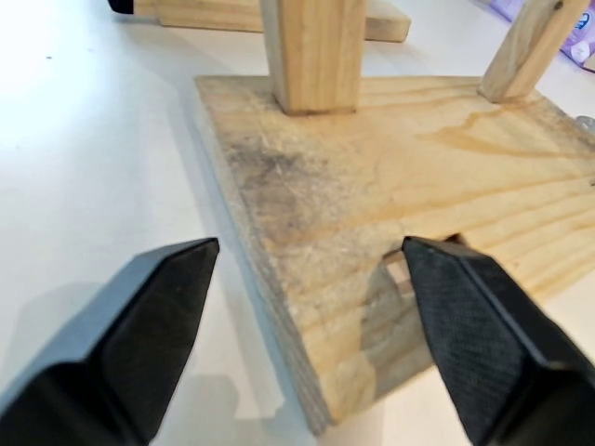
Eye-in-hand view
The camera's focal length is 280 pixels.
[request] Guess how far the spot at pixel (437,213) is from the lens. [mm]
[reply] 118
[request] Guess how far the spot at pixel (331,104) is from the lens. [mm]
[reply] 140
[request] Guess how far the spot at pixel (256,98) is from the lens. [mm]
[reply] 140
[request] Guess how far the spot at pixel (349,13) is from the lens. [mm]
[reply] 120
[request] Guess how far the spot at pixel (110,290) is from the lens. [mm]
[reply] 62
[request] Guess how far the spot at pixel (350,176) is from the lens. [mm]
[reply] 119
